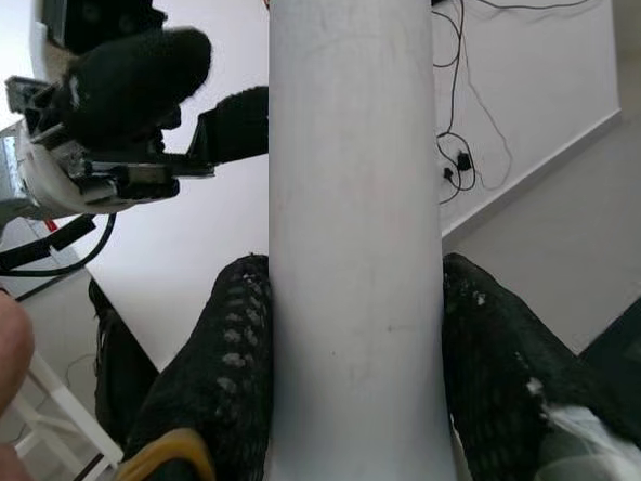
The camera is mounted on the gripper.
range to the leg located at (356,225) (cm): 8
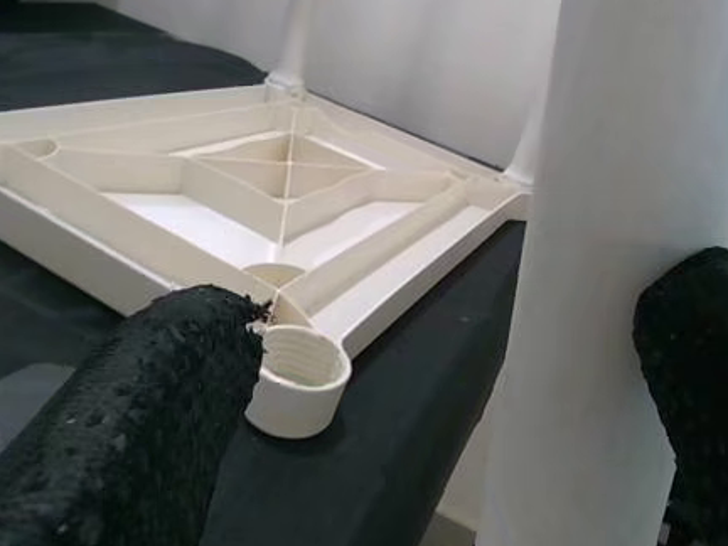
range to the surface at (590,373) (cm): 10
